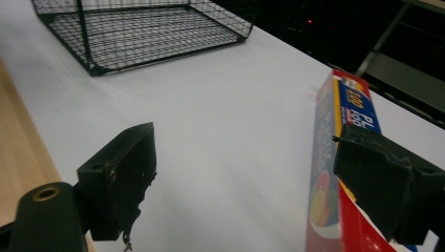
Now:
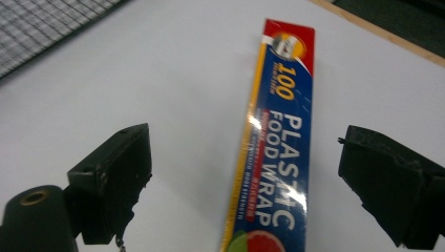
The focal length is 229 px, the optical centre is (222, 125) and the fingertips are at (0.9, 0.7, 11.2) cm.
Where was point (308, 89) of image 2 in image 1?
[371, 106]
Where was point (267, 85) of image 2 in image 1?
[344, 98]
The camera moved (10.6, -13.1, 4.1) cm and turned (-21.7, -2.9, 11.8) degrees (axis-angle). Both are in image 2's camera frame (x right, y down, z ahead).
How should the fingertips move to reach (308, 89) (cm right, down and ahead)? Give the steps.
In image 1: (371, 106)
Lens distortion: small
With the camera's turn undone = (371, 106) rotated by (21.7, 2.9, -11.8) degrees = (393, -30)
Shift in y = -30 - 89 = -119 px
Pixels from centre = -30 - 125 = -155 px
Depth = (focal length * move down - pixels from centre * move ahead) / shift = (229 * (-13.1) - (-155) * 4.1) / (-119) = (-2999.9 - (-635.5)) / (-119) = -2364.4 / (-119) = 19.9 cm
Right of the camera = (x - centre x) * depth / focal length = (308 - 222) * 19.9 / 229 = 7.5 cm
Down from the camera = (y - centre y) * depth / focal length = (89 - 125) * 19.9 / 229 = -3.1 cm
From the fingertips = (right, down, depth) - fingertips = (7.5, -3.1, 19.9) - (0.9, 0.7, 11.2) = (6.6, -3.8, 8.7) cm
Would closing now pinch that exact spot? no
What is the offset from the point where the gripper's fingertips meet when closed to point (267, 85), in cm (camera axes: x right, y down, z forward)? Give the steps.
In image 1: (344, 98)
Lens distortion: small
With the camera's turn undone = (344, 98) rotated by (21.7, 2.9, -11.8) degrees = (360, -33)
Shift in y = -33 - 85 = -118 px
Pixels from centre = -33 - 125 = -158 px
Depth = (focal length * move down - pixels from centre * move ahead) / shift = (229 * (-13.1) - (-158) * 4.1) / (-118) = (-2999.9 - (-647.8)) / (-118) = -2352.1 / (-118) = 19.9 cm
Right of the camera = (x - centre x) * depth / focal length = (267 - 222) * 19.9 / 229 = 3.9 cm
Down from the camera = (y - centre y) * depth / focal length = (85 - 125) * 19.9 / 229 = -3.5 cm
From the fingertips = (right, down, depth) - fingertips = (3.9, -3.5, 19.9) - (0.9, 0.7, 11.2) = (3.0, -4.2, 8.7) cm
Would closing now pinch that exact spot? no
